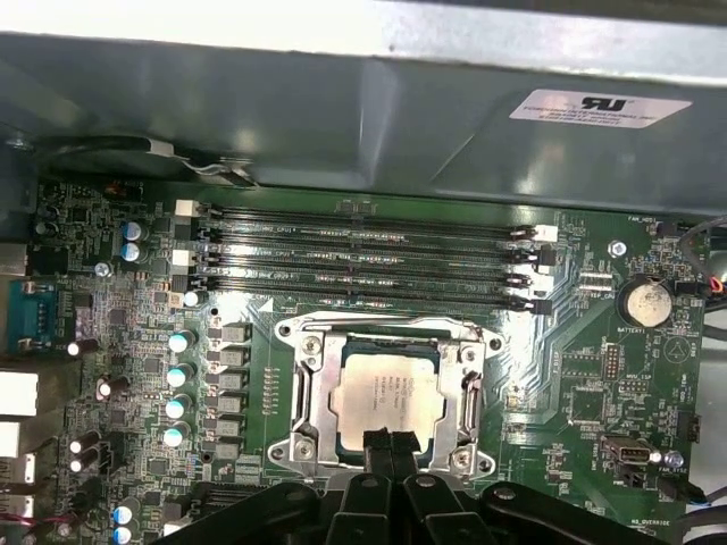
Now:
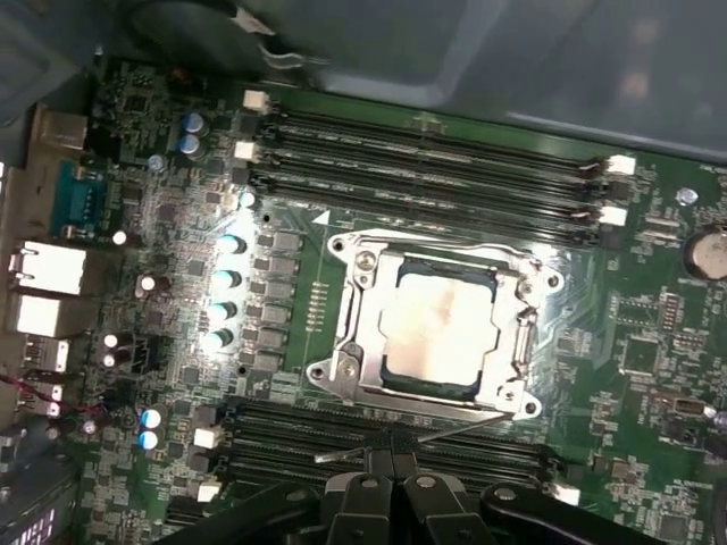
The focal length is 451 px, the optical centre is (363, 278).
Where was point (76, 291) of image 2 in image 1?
[33, 412]
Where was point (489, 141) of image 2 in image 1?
[419, 216]
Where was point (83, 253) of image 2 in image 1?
[35, 376]
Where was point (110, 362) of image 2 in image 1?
[77, 467]
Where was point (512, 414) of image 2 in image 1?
[468, 476]
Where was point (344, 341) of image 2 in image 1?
[299, 422]
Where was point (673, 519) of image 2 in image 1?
out of view
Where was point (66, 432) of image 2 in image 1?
[44, 533]
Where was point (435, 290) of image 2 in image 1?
[381, 365]
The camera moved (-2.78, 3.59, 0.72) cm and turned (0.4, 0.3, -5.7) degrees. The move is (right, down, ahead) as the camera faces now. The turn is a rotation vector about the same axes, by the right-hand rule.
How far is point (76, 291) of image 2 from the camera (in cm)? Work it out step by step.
Same point in image 1: (33, 412)
Lens distortion: small
With the camera's turn undone = (33, 412) rotated by (-0.4, -0.3, 5.7) degrees = (17, 382)
Shift in y = 382 - 291 = 91 px
Pixels from centre = 382 - 278 = 104 px
Depth = (focal length · move down - pixels from centre · move ahead) / shift = (451 · 3.59 - 104 · 0.72) / 91 = (1619.09 - 74.88) / 91 = 1544.21 / 91 = 17.0 cm
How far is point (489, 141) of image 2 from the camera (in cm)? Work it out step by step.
Same point in image 1: (419, 216)
Lens distortion: small
With the camera's turn undone = (419, 216) rotated by (-0.4, -0.3, 5.7) degrees = (422, 225)
Shift in y = 225 - 141 = 84 px
Pixels from centre = 225 - 278 = -53 px
Depth = (focal length · move down - pixels from centre · move ahead) / shift = (451 · 3.59 - (-53) · 0.72) / 84 = (1619.09 - (-38.16)) / 84 = 1657.25 / 84 = 19.7 cm
